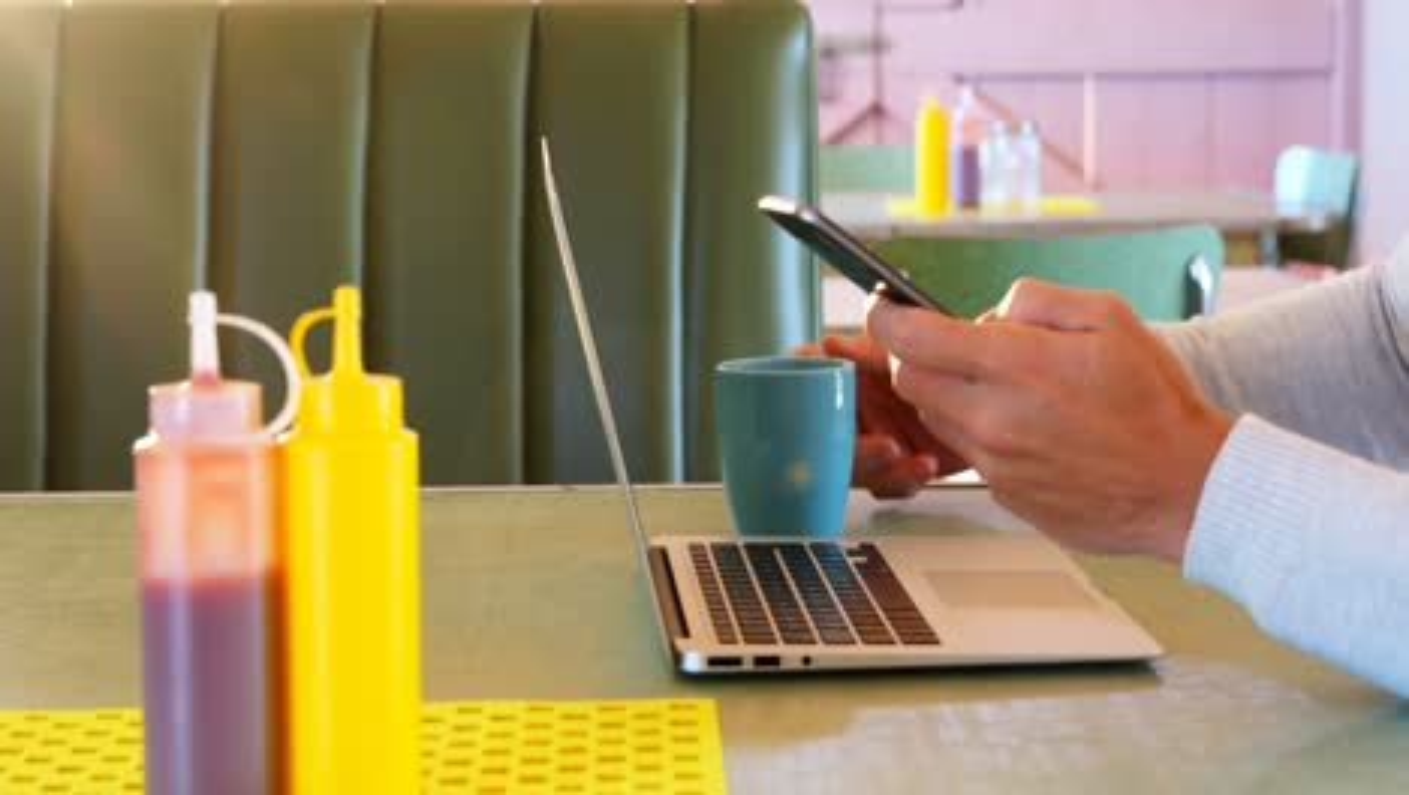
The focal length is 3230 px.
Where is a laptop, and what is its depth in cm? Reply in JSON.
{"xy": [856, 579], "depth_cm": 163.8}
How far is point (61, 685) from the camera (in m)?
1.492
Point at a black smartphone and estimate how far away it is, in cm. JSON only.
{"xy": [847, 251], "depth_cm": 151.8}
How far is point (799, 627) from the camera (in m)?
1.535
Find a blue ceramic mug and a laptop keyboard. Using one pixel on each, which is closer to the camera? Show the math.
Blue ceramic mug: pixel (787, 444), depth ~ 176.4 cm
Laptop keyboard: pixel (805, 594), depth ~ 160.3 cm
Comparison: 160.3 < 176.4
Closer to the camera: laptop keyboard
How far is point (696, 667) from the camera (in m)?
1.487
